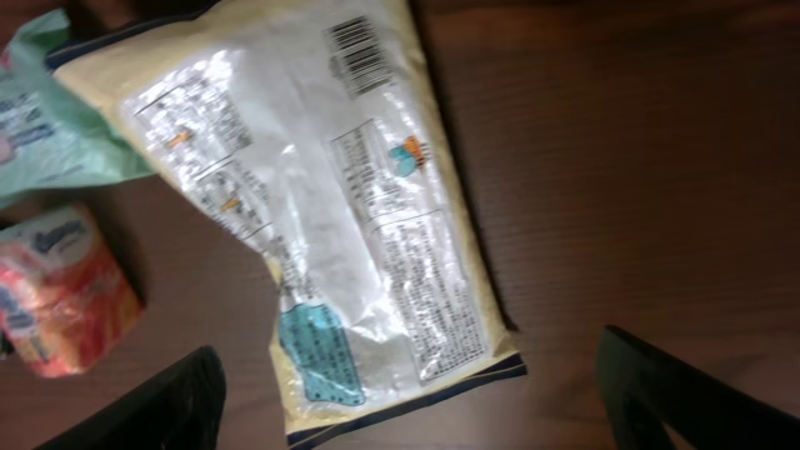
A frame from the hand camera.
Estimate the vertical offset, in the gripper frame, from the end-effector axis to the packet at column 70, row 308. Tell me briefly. Go 4.1 cm down.
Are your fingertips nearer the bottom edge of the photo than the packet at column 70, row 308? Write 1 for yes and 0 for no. 1.
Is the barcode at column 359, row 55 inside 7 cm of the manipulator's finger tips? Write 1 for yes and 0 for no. 0
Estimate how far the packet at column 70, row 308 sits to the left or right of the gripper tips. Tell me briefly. 15.1 cm to the left or so.
